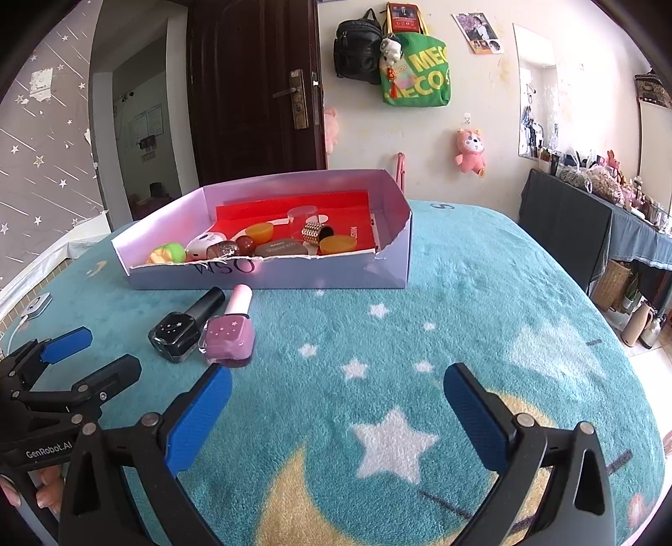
> How far is the point at column 446, row 156 from me, looking through this camera (inches)?
42.6 inches
> What's the as-the-crow-flies distance from the point at column 372, row 460 to the point at column 446, row 156 (inches)?
53.2 inches
> Find the distance between the point at column 459, row 328 and the camera. Give it in inches.
6.6 inches
> Which one is deeper in the image, the point at column 372, row 460 or the point at column 364, row 107?
the point at column 364, row 107
> If I'm looking through this camera, how far away is the point at column 305, row 287 (inches)?
8.6 inches
> What's the camera's distance to the point at column 424, row 261 (inches)?
9.8 inches
